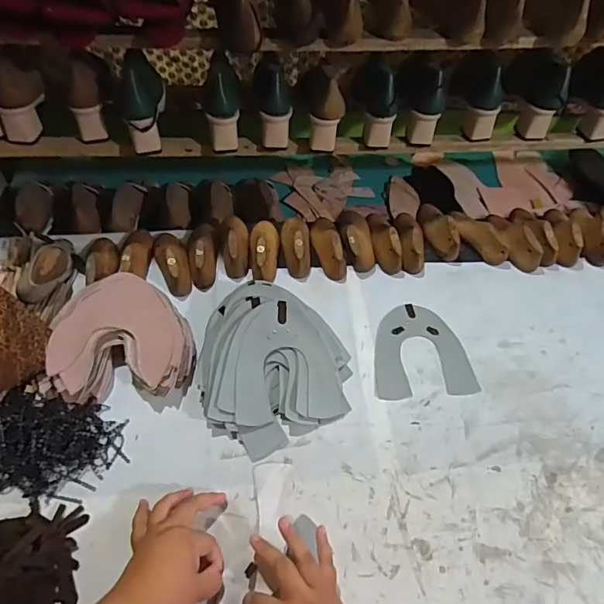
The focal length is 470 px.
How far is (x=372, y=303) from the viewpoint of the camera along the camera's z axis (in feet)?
2.594

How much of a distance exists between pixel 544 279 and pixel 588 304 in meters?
0.082

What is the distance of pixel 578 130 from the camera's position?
92.7 centimetres

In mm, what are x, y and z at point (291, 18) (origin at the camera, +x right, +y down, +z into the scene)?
(-15, -411, 679)

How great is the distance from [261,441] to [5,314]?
0.398m

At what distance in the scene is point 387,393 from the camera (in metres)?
0.696

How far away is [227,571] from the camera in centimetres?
53.7

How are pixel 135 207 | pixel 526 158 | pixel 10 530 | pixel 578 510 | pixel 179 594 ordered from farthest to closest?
pixel 526 158 → pixel 135 207 → pixel 578 510 → pixel 10 530 → pixel 179 594

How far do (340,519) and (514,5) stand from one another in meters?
0.756

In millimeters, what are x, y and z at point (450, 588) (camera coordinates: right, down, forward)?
(173, 333, 545)

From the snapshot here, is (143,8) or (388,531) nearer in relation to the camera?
(388,531)

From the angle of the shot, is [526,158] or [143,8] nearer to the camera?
[143,8]

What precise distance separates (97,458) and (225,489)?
0.174 m

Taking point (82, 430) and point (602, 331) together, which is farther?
point (602, 331)

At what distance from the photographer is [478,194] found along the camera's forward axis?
46.36 inches

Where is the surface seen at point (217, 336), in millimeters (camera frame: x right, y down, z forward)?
(-122, 50, 678)

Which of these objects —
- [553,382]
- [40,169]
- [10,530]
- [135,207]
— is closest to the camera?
[10,530]

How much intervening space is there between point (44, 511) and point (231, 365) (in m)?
0.286

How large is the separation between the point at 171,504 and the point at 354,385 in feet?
0.981

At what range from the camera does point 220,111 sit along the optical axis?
79.5 cm

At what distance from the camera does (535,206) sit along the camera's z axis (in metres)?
1.171

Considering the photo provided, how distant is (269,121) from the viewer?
0.827 metres

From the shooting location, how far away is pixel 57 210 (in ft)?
3.530
